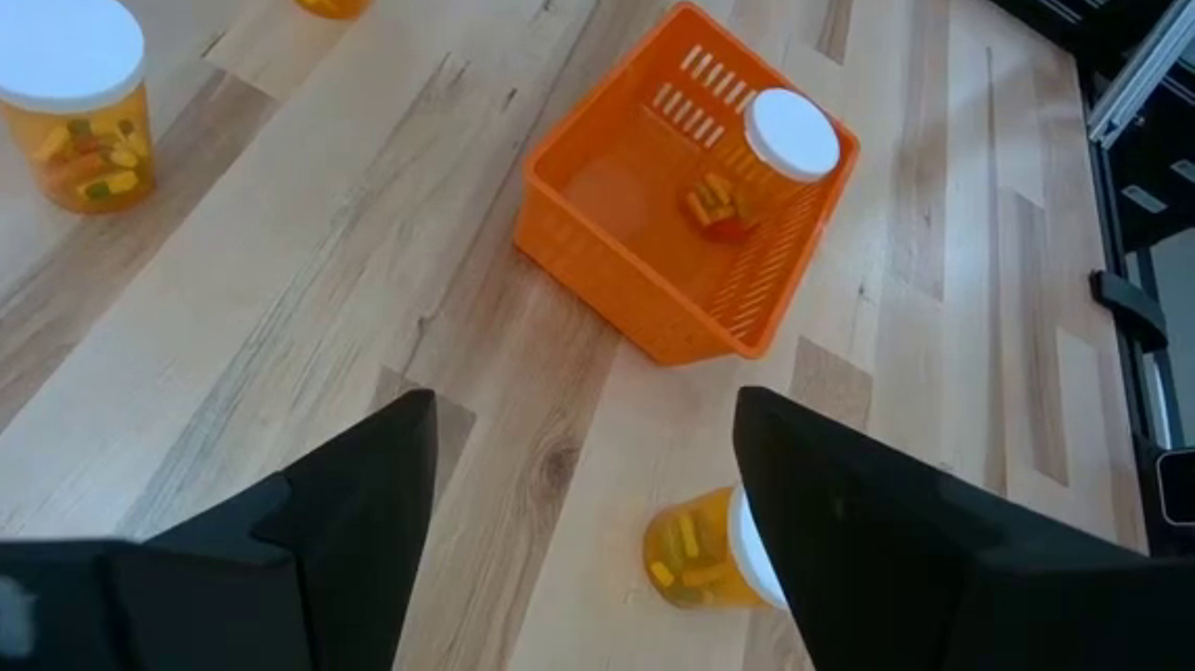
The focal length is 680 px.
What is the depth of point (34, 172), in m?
0.223
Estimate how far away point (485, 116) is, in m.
0.325
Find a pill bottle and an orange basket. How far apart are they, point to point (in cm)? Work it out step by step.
Pill bottle: pixel (51, 40), depth ≈ 19.0 cm
Orange basket: pixel (613, 155), depth ≈ 34.2 cm
Gap in the image plane ≈ 17.8 cm
Depth gap = 34.2 − 19.0 = 15.2 cm
Distance = √(gap in the image plane² + depth gap²) = √(17.8² + 15.2²) = 23.4 cm
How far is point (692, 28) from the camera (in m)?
0.324
